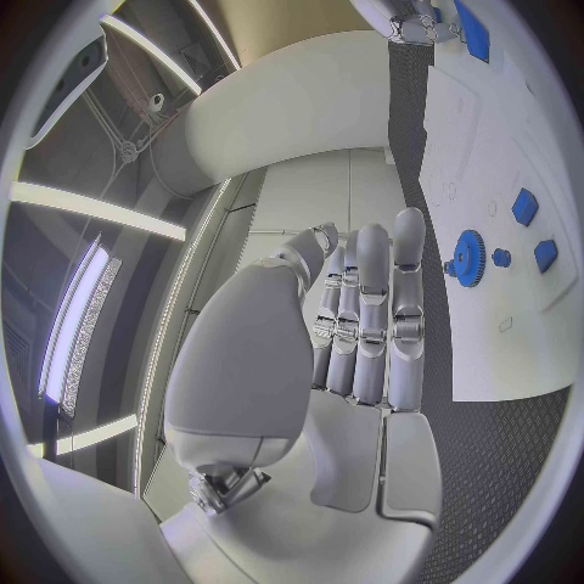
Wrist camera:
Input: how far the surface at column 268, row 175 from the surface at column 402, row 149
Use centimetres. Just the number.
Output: 149.3
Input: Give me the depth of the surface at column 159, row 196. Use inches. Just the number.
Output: 49.9
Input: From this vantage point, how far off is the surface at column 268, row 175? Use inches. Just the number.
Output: 63.5
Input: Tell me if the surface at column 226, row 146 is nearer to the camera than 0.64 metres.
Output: no
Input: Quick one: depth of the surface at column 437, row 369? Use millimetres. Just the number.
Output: 281
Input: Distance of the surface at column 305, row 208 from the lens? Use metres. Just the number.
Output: 1.328
